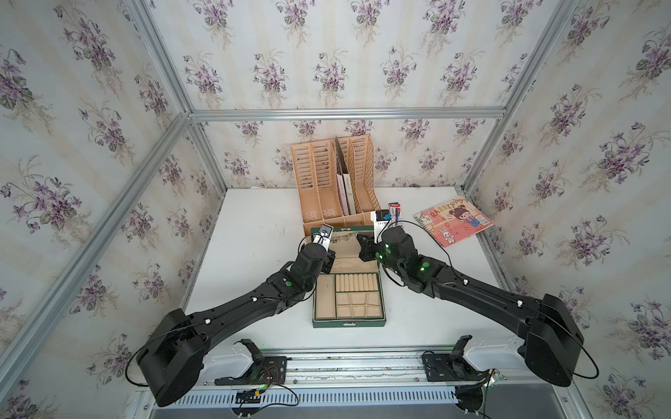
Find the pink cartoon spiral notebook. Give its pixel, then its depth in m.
(452, 221), 1.103 m
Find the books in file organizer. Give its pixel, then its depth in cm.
(346, 179), 86.8 cm
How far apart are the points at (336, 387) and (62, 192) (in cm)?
81.2
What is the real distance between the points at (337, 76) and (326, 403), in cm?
102.3
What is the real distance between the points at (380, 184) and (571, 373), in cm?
94.6
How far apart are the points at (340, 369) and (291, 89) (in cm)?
94.5
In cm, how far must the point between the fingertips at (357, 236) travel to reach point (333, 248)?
11.7
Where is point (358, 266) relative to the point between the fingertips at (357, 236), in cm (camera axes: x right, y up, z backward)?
1.2, -11.9, -11.3
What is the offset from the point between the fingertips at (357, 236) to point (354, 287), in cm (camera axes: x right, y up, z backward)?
-0.6, -18.0, -6.3
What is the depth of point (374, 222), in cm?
70.7
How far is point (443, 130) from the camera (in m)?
1.055
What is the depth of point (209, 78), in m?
0.884
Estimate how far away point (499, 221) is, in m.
1.065
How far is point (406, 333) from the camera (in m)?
0.823
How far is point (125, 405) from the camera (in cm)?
68.7
